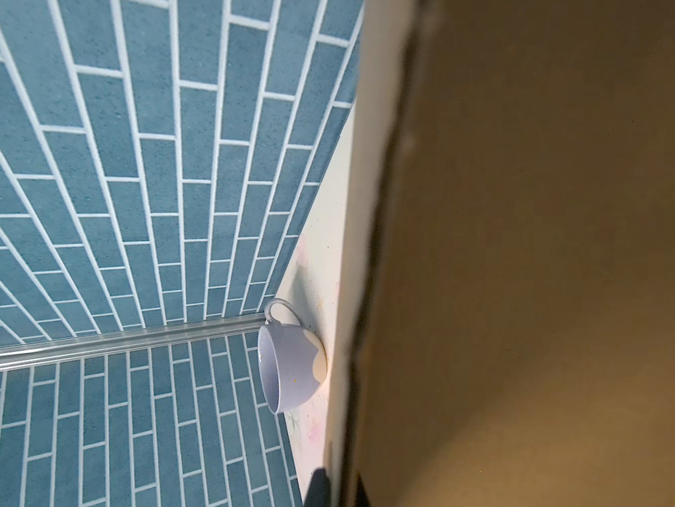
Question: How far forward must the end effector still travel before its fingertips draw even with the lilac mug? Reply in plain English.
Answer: The lilac mug is 11.9 in ahead.

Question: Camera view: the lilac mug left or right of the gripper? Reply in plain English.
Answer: The lilac mug? left.

